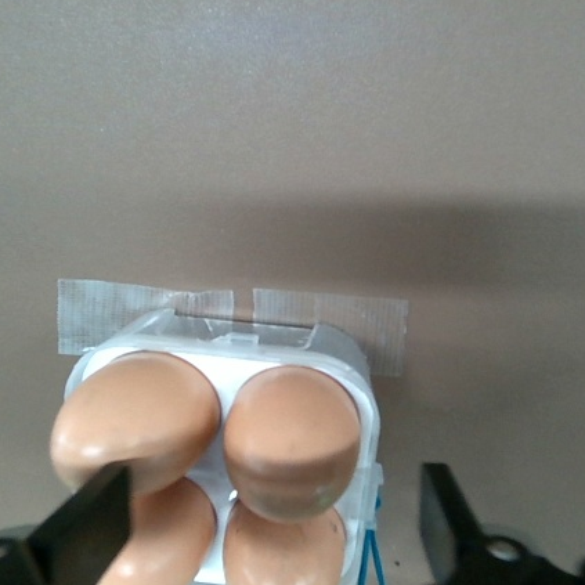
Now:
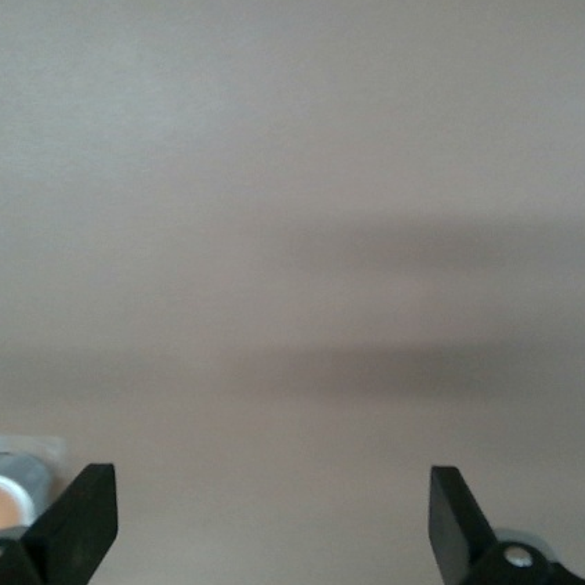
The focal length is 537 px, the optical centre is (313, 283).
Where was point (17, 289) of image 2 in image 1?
out of view
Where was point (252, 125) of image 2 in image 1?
out of view
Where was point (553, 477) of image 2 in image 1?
out of view
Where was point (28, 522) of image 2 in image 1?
[373, 451]
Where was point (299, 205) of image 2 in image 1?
out of view
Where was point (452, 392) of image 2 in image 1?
out of view
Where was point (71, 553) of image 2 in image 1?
on the gripper
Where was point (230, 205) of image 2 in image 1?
out of view
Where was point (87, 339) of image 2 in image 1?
[501, 102]
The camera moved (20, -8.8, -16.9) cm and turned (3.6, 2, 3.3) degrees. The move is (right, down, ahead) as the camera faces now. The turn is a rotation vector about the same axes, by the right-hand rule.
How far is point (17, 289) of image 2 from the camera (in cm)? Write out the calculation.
Same point in image 1: out of view, so can't triangulate
Depth by eye ≈ 34.2 cm
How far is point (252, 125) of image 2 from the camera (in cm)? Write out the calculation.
Same point in image 1: out of view, so can't triangulate
Depth by eye ≈ 32.0 cm
